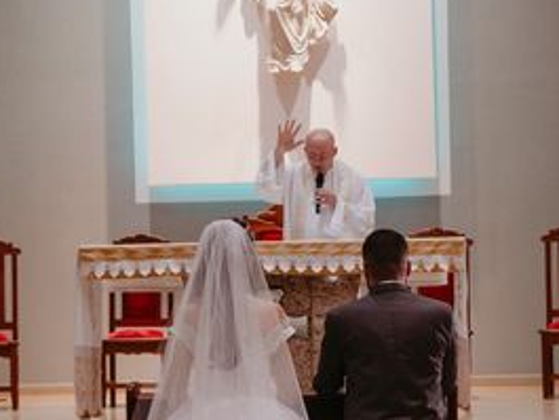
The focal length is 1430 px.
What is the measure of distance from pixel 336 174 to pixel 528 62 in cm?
349

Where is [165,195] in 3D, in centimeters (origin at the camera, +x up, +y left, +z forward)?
(12, 94, 1179)

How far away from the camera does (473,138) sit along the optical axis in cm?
1206

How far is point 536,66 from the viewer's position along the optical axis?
12104 millimetres

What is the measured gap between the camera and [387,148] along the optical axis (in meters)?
11.7

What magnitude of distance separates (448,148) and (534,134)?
0.78 meters

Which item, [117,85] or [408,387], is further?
[117,85]

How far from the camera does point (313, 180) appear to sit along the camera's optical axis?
30.1 ft

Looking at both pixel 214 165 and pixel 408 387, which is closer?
pixel 408 387

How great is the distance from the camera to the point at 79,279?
8.43 metres

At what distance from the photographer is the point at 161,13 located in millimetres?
11891

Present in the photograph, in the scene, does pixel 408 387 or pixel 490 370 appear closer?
pixel 408 387

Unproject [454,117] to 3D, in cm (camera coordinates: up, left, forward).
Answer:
(77, -146, 1209)

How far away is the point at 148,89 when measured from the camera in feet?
38.8

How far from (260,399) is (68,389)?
22.5 feet

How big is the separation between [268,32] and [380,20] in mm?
913

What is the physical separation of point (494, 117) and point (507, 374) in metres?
2.15

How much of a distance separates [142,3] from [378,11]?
1940mm

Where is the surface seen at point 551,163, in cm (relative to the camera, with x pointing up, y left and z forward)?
(38, -225, 1199)

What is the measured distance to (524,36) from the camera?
477 inches

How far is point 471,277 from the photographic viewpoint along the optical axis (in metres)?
11.8
